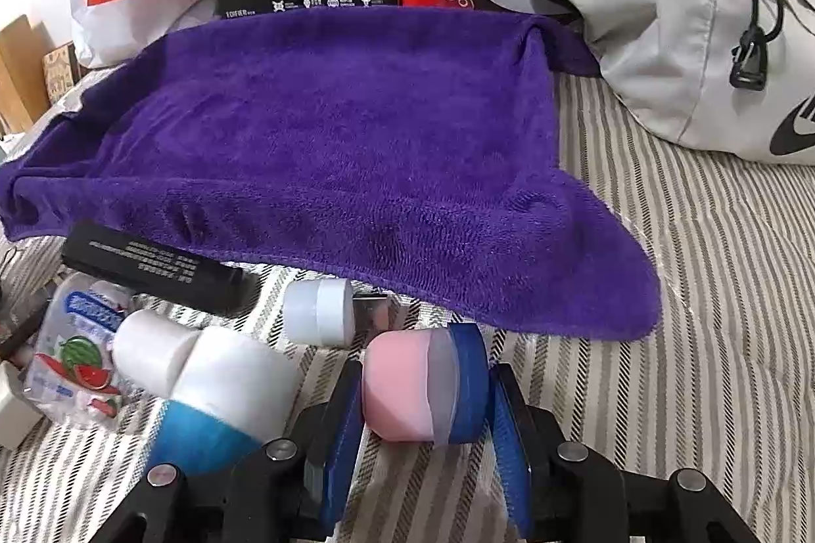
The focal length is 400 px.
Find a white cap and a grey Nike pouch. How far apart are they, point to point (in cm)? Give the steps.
White cap: at (319, 306), depth ~ 12.4 cm
Grey Nike pouch: at (723, 30), depth ~ 13.9 cm
Gap across the image ~ 23.3 cm
Depth gap = 13.9 - 12.4 = 1.5 cm
Total distance = sqrt(gap across the image**2 + depth gap**2) = sqrt(23.3**2 + 1.5**2) = 23.3 cm
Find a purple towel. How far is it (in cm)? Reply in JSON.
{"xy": [380, 146], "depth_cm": 19.8}
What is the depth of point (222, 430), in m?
0.089
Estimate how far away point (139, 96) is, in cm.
25.1
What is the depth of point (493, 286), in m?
0.130
